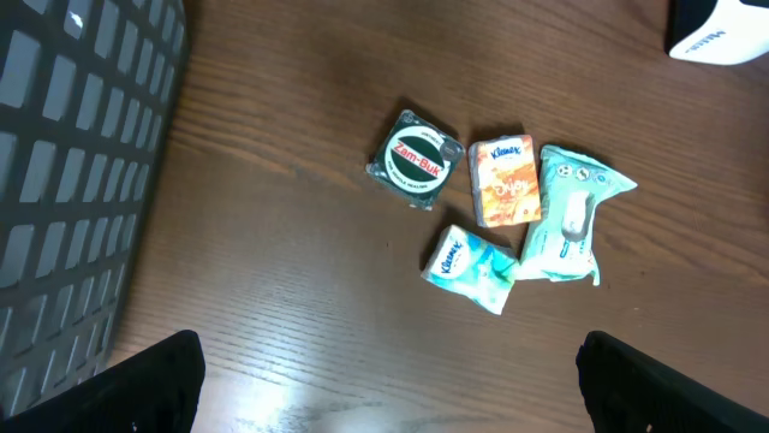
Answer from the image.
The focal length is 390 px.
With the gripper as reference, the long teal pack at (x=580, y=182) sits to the right.
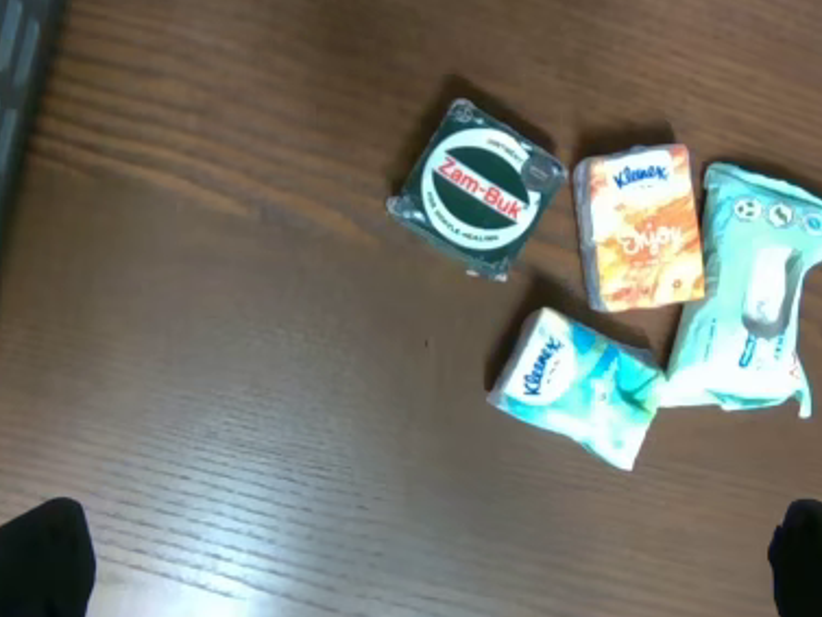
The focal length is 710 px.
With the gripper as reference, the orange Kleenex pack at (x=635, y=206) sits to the right.
